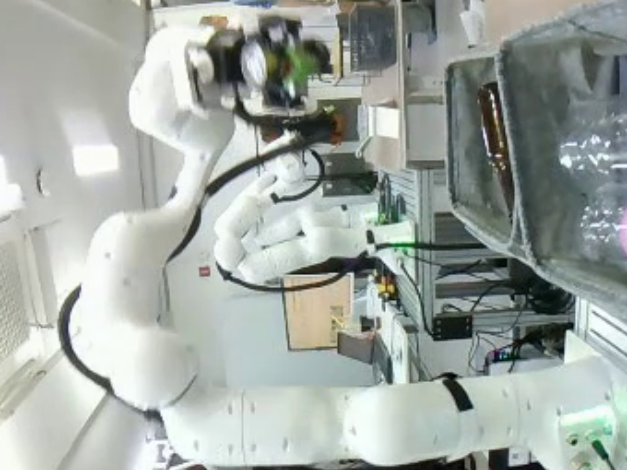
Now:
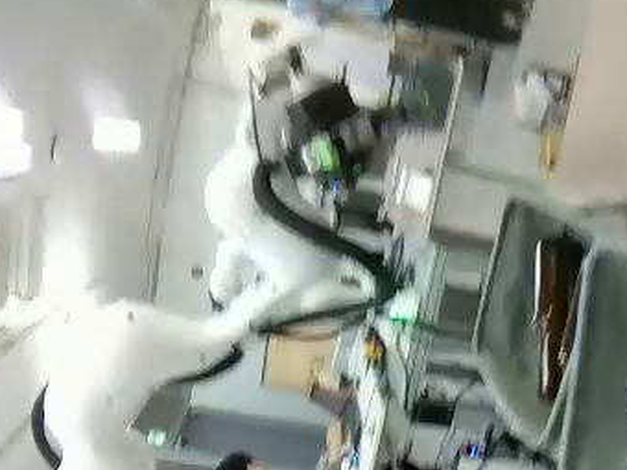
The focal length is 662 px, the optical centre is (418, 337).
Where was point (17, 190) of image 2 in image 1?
[14, 227]
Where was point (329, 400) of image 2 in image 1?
[356, 348]
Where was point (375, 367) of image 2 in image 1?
[390, 302]
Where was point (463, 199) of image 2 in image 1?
[435, 128]
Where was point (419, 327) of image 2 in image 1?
[419, 247]
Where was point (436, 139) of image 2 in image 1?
[391, 71]
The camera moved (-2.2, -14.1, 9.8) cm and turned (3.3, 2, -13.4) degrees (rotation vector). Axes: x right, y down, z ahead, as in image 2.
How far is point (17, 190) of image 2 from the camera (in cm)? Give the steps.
Match in image 1: (14, 227)
Lens distortion: too large to triangulate
Depth by eye ≈ 267.4 cm
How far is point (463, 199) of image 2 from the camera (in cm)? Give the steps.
Match in image 1: (435, 128)
Lens distortion: too large to triangulate
Depth by eye ≈ 284.9 cm
